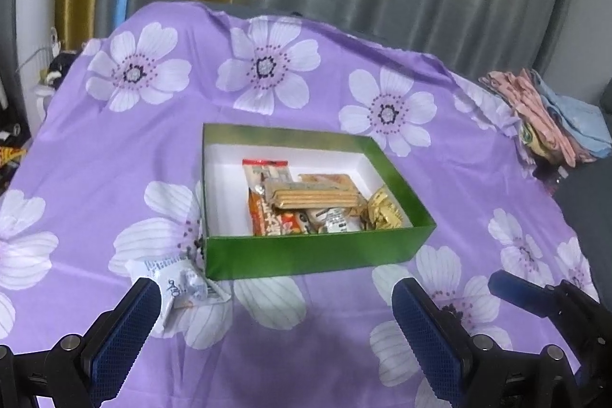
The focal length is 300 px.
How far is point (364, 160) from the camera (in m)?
0.474
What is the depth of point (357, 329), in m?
0.275
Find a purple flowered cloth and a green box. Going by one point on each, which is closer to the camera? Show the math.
Purple flowered cloth: pixel (297, 384), depth ≈ 22.1 cm
Green box: pixel (236, 254), depth ≈ 26.6 cm
Comparison: 22.1 < 26.6
Answer: purple flowered cloth
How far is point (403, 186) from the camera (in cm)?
38.2
